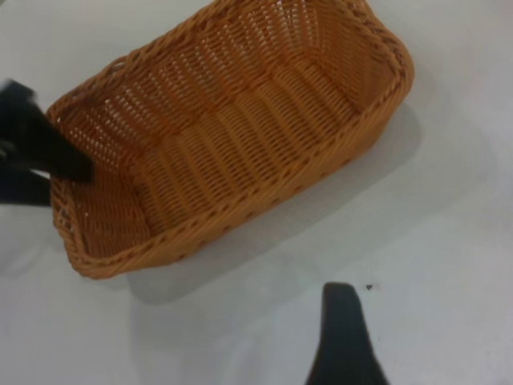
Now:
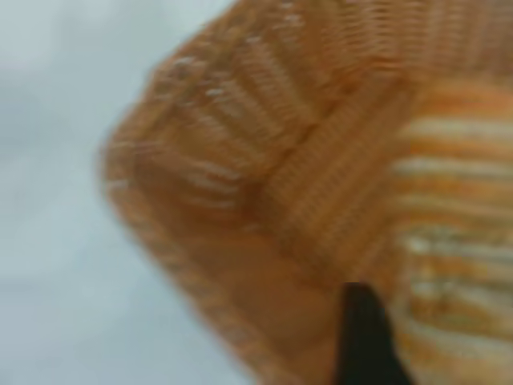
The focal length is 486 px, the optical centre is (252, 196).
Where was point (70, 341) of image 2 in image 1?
[86, 348]
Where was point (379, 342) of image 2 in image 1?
on the gripper
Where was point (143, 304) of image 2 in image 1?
[137, 307]
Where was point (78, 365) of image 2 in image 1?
[94, 363]
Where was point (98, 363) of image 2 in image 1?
[109, 357]
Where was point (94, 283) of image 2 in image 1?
[99, 303]
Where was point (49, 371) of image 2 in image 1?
[72, 374]
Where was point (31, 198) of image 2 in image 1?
[45, 258]
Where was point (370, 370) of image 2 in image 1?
on the gripper
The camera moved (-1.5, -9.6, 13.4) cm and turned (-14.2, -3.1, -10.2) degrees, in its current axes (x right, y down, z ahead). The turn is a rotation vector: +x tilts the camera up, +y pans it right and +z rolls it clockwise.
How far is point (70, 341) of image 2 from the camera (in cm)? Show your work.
Same point in image 1: (86, 348)
Lens distortion: small
Corrected for the turn = (86, 348) rotated by (14.2, 3.1, 10.2) degrees = (108, 195)
Shift in y = 195 - 341 = -146 px
Pixels from centre = 195 - 196 = -1 px
Depth = (focal length * move down - pixels from centre * move ahead) / shift = (486 * (-9.6) - (-1) * 13.4) / (-146) = (-4665.6 - (-13.4)) / (-146) = -4652.2 / (-146) = 31.9 cm
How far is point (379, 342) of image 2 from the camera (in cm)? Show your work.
Same point in image 1: it moves with the camera, so can't triangulate
Estimated depth ~ 9.6 cm
